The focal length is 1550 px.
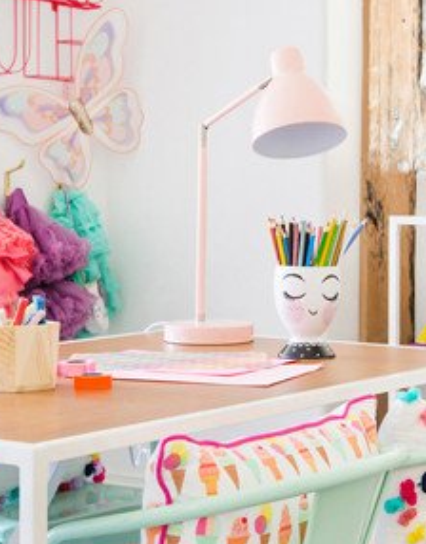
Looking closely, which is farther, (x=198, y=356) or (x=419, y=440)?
(x=198, y=356)

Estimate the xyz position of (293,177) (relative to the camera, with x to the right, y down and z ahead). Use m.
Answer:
(0.21, -0.24, 4.01)

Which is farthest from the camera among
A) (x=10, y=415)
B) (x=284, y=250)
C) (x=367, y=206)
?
(x=367, y=206)

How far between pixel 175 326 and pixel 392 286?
1228 mm

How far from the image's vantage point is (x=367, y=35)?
4.05 metres

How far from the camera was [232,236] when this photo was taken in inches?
164

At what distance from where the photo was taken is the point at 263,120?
257cm

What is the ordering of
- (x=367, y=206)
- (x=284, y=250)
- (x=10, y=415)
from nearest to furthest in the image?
(x=10, y=415) → (x=284, y=250) → (x=367, y=206)

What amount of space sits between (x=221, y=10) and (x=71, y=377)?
210 cm

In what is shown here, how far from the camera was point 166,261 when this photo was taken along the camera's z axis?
4.33 meters

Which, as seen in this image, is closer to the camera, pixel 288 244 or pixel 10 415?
pixel 10 415

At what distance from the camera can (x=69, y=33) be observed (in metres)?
4.26

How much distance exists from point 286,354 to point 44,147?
1830 mm

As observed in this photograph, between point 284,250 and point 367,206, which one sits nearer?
point 284,250

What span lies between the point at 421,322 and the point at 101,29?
3.91 ft

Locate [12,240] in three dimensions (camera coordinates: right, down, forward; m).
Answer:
(-0.50, -0.08, 3.89)

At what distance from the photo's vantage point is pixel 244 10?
412cm

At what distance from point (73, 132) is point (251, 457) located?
105 inches

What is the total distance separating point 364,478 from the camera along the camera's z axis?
1.79m

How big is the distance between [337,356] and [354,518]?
84 cm

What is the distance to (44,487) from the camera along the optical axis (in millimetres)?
1657

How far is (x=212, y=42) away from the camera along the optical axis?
4191 mm

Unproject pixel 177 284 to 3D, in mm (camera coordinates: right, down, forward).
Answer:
(-97, 35, 4307)
